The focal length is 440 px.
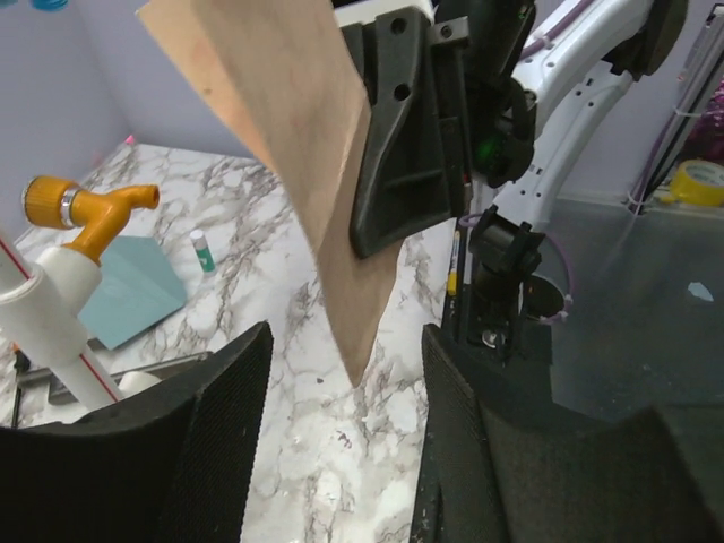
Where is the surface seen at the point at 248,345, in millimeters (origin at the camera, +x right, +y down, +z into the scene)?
(-32, 19, 121)

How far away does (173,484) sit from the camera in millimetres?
72

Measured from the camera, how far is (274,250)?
72.3 cm

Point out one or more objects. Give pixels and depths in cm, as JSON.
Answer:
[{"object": "orange valve", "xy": [85, 209], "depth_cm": 32.0}]

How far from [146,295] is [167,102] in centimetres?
46.5

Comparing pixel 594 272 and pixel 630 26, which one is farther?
pixel 594 272

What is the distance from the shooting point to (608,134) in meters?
0.74

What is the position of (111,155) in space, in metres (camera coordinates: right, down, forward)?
(-0.525, -0.251, 0.906)

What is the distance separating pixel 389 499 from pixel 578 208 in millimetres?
610

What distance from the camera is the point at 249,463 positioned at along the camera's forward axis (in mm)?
121

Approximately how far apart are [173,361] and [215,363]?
49.4cm

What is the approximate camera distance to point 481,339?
1.978 ft

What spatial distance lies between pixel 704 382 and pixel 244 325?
2.006 feet

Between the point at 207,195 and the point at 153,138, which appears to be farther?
the point at 153,138

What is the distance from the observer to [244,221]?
2.529 feet

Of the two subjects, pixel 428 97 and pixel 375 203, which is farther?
pixel 428 97

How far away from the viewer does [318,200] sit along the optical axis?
0.444ft

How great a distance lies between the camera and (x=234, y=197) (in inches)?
32.12
